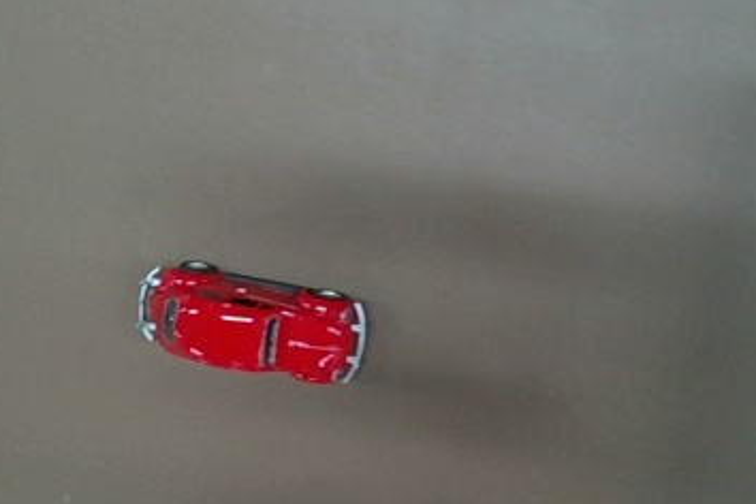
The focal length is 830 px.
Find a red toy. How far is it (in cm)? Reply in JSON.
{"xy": [221, 319], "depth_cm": 39.4}
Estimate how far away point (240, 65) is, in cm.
40.1
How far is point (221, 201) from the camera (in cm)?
41.9
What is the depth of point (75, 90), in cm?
41.1
